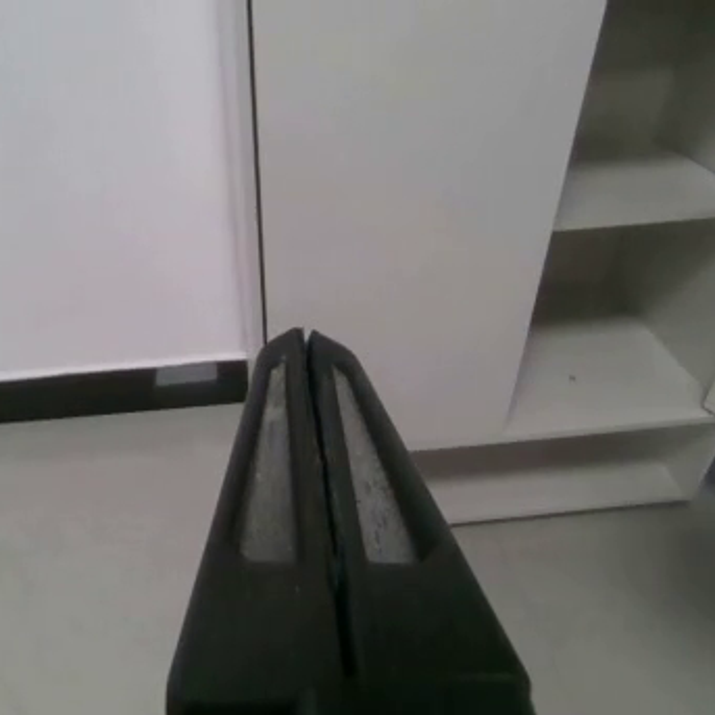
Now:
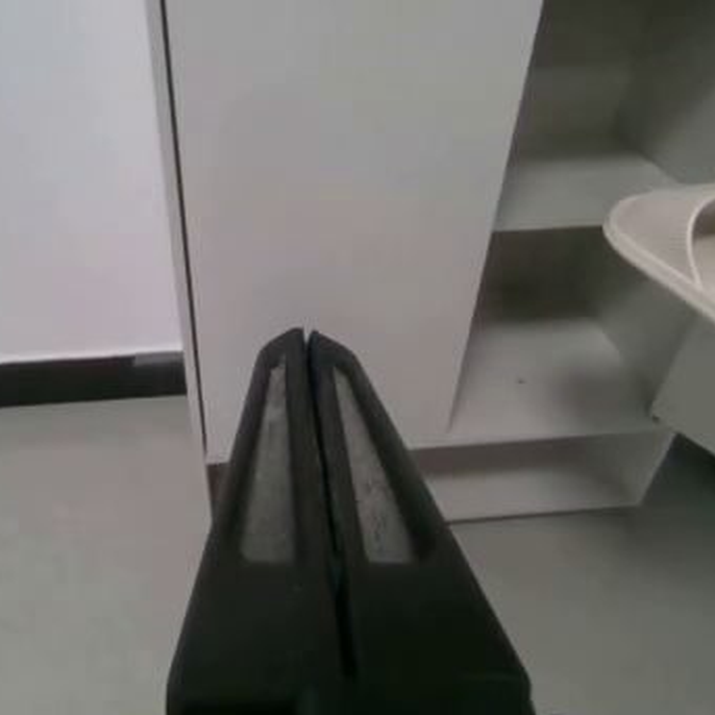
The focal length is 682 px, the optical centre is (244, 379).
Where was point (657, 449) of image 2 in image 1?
[711, 443]
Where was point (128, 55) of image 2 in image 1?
[188, 74]
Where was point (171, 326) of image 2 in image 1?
[224, 335]
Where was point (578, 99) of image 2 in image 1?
[620, 104]
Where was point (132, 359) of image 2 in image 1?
[186, 368]
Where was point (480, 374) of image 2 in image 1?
[531, 373]
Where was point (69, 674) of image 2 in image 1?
[142, 672]
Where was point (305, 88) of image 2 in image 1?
[378, 98]
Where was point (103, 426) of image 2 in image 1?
[158, 434]
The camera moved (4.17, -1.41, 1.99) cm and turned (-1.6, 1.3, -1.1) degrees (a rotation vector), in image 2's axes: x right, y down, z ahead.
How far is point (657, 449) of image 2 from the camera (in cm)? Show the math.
Match in image 1: (711, 443)
Lens distortion: too large to triangulate
Depth ≈ 66.3 cm
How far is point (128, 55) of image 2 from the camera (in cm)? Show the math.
Match in image 1: (188, 74)
Lens distortion: small
Without the rotation = (188, 74) rotated by (1.6, -1.3, 1.1) degrees = (178, 49)
Shift in x = 178 - 128 = 50 px
Pixels from centre = 178 - 244 = -66 px
Depth = (focal length · move right - pixels from centre · move ahead) / shift = (682 · 4.17 - (-66) · 1.99) / 50 = (2843.94 - (-131.34)) / 50 = 2975.28 / 50 = 59.5 cm
